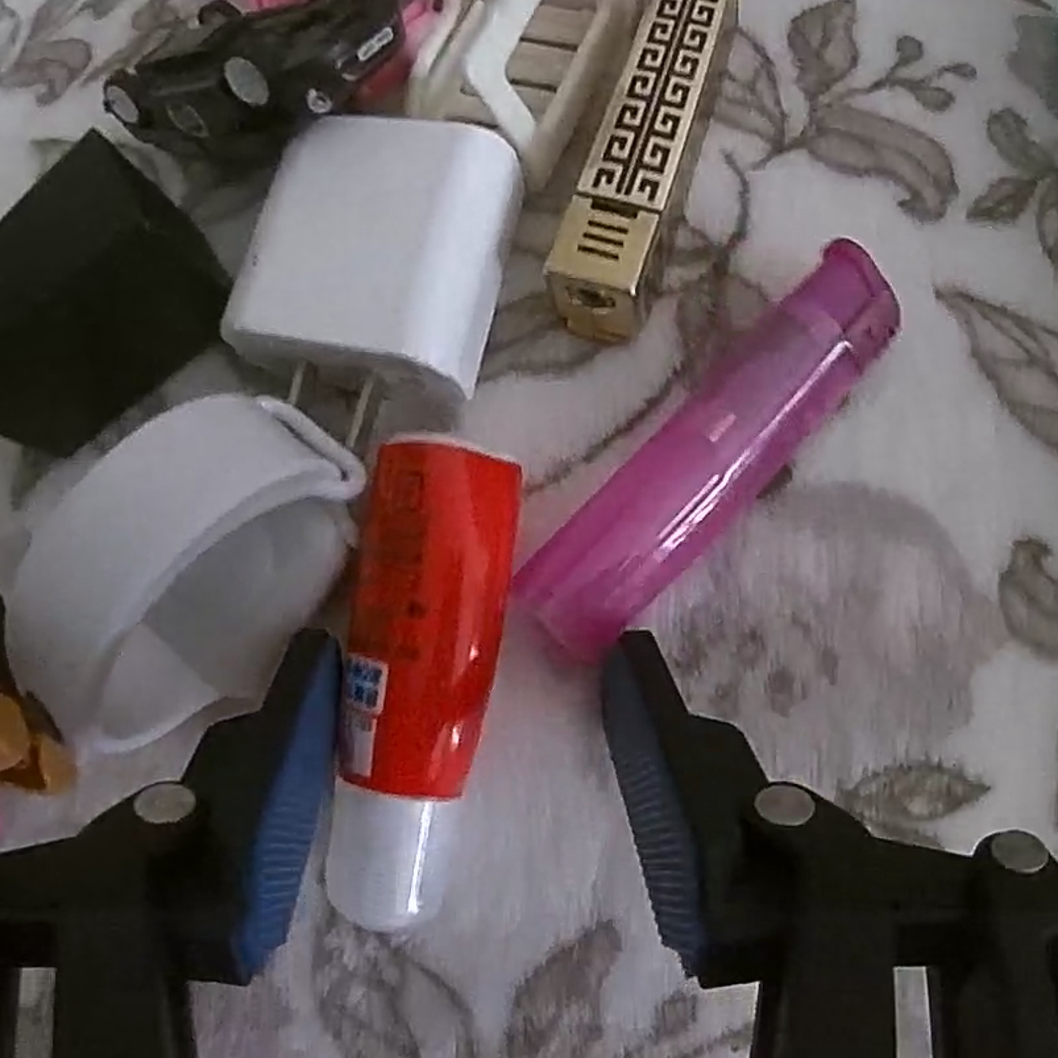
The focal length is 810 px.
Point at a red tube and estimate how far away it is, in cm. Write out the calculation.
Location: (424, 630)
Opposite edges: (342, 674), (490, 697)
Apparent span = √((490 − 342)² + (697 − 674)²) = 150 px
True span ≈ 2.2 cm
Distance = focal length × true span ÷ apparent span = 810 × 2.2 ÷ 150 = 11.9 cm
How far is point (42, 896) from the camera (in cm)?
6.3
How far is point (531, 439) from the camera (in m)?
0.14
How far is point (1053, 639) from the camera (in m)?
0.11
